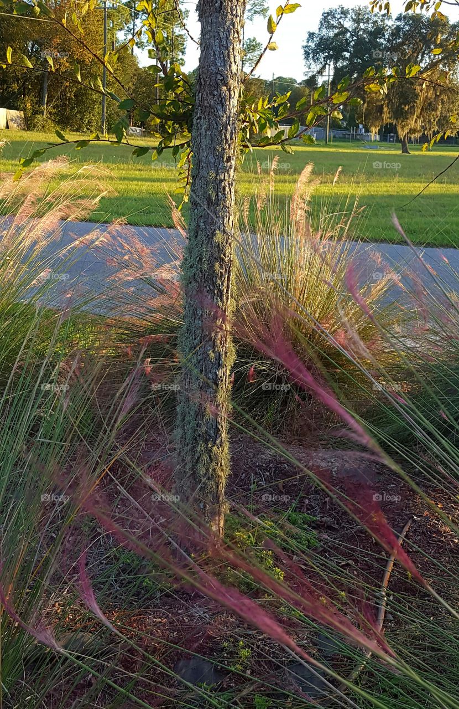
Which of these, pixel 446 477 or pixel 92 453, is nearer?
pixel 92 453

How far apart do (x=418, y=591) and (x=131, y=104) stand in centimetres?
198

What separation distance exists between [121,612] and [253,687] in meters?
0.48

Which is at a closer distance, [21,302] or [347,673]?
[347,673]

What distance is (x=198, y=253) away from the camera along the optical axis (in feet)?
6.88

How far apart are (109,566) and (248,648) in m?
0.60

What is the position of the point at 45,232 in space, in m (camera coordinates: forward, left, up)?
(3.67, 1.07, 0.71)

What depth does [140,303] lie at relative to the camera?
3.75 metres

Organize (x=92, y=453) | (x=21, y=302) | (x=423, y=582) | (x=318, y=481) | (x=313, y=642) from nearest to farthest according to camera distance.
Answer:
(x=423, y=582) < (x=318, y=481) < (x=92, y=453) < (x=313, y=642) < (x=21, y=302)

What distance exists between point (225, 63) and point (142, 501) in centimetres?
161

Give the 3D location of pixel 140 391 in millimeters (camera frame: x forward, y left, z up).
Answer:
(3033, 424, -178)

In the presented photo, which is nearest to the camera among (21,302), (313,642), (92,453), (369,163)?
(92,453)

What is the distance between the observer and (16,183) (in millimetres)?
3822

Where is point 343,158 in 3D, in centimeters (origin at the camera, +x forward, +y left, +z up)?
(2917, -525, 901)

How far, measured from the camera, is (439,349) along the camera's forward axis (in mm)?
3287

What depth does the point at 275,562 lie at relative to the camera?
87.4 inches

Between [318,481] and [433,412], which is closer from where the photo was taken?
[318,481]

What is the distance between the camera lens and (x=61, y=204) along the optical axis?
142 inches

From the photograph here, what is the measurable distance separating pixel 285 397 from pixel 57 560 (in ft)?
6.45

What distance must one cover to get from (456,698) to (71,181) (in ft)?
10.9

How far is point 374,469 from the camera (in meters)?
3.01

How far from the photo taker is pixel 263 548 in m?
2.20

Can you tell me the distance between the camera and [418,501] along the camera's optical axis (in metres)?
2.73
